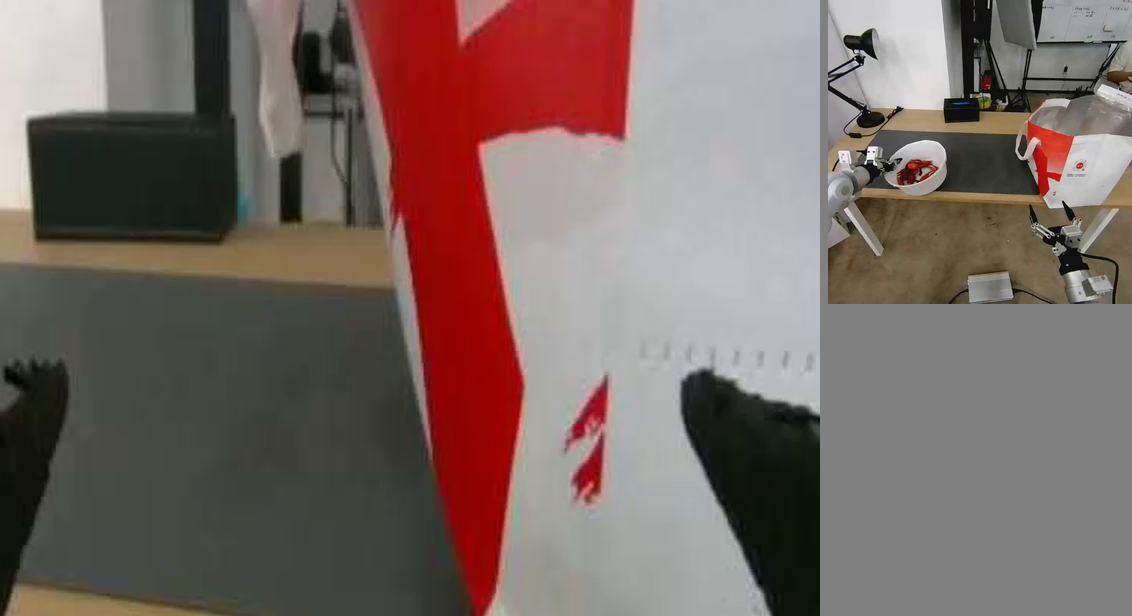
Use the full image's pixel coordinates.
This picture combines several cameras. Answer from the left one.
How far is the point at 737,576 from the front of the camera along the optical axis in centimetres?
18.1

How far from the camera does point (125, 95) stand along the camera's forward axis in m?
0.921

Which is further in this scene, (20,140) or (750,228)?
(20,140)

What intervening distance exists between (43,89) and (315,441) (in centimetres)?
69.8

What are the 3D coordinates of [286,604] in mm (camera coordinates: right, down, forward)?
(-43, 78, 248)

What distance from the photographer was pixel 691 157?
0.559 feet

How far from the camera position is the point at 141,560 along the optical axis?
0.265 metres

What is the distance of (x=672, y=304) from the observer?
6.85 inches

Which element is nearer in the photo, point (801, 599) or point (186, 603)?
point (801, 599)

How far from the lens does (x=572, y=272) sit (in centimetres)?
17.8

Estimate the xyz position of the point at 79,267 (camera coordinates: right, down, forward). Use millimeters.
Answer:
(-309, -30, 657)

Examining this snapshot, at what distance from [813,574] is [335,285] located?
53.2 cm

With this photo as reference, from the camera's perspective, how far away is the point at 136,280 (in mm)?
599

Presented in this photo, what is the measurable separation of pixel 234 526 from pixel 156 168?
0.505 metres

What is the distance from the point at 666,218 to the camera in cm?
17.2

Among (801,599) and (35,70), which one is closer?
(801,599)

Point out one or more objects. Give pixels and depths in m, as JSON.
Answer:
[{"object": "bag", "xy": [796, 223], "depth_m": 0.171}]

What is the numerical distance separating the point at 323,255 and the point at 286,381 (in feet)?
1.056
